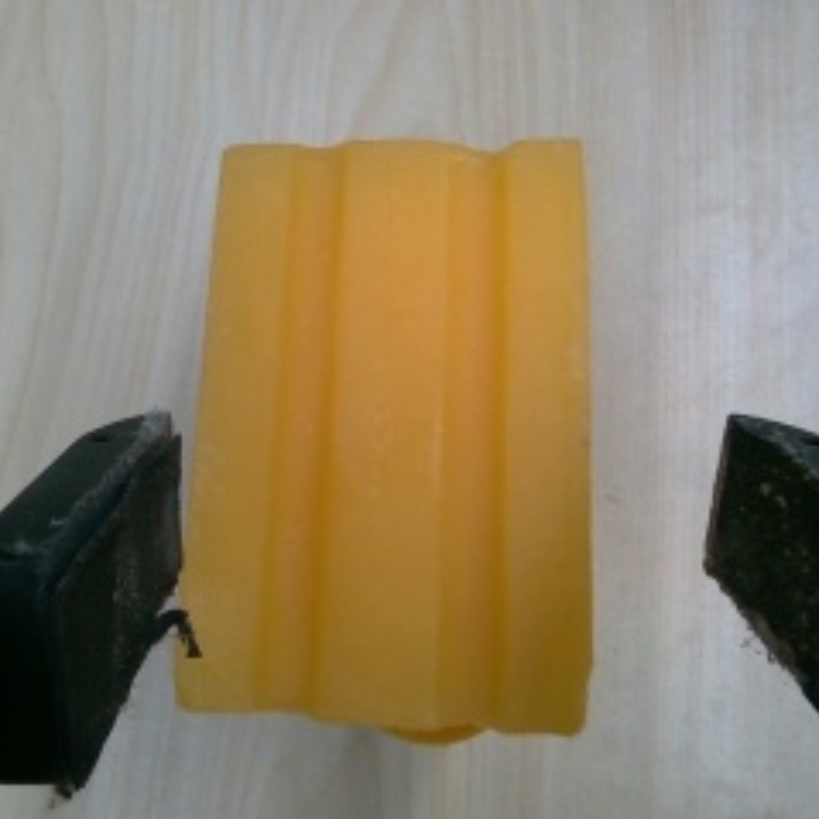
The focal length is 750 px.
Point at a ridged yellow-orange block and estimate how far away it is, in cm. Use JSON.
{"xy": [388, 546], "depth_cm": 12.6}
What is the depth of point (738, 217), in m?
0.223
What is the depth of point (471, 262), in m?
0.137
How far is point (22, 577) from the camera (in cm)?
6.3
